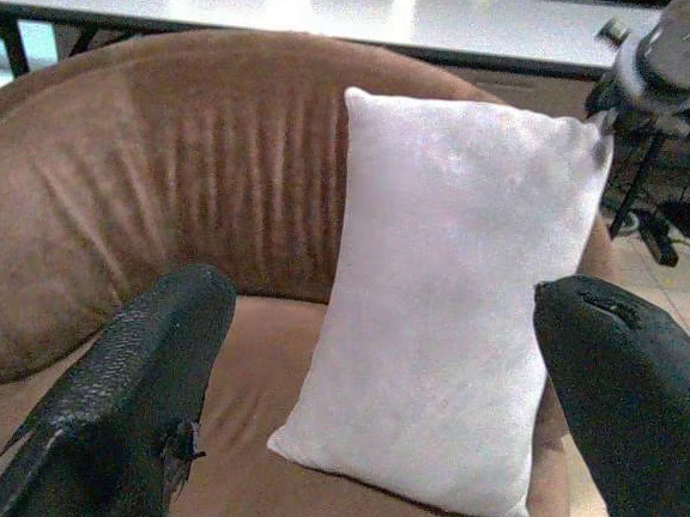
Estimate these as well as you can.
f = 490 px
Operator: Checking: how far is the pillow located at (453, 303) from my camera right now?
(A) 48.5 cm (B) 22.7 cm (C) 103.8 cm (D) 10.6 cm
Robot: (A)
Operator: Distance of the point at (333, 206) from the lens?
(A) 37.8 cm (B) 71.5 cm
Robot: (B)
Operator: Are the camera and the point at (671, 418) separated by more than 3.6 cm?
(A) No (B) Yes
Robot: (B)
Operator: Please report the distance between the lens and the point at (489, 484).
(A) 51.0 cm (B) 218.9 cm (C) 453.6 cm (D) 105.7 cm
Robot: (A)
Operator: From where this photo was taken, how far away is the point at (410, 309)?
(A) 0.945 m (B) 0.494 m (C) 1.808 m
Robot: (B)
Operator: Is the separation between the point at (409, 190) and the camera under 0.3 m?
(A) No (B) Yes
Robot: (A)
